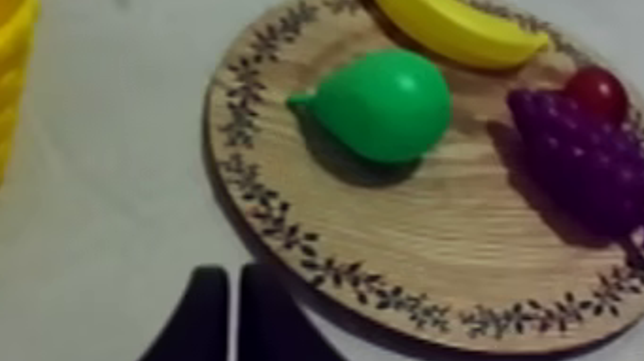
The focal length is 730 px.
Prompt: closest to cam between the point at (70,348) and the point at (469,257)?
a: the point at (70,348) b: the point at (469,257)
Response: a

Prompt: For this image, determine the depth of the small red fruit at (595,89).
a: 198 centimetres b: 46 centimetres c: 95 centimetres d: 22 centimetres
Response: b

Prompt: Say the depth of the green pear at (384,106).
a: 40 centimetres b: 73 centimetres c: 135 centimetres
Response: a

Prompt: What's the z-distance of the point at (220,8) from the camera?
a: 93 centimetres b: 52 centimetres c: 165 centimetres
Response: b

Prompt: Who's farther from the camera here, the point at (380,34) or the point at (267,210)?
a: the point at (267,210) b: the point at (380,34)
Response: b

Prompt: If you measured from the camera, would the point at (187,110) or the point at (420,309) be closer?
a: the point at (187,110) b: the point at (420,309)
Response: b

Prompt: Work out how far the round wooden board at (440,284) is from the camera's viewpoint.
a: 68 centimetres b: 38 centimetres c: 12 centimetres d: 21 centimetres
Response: b

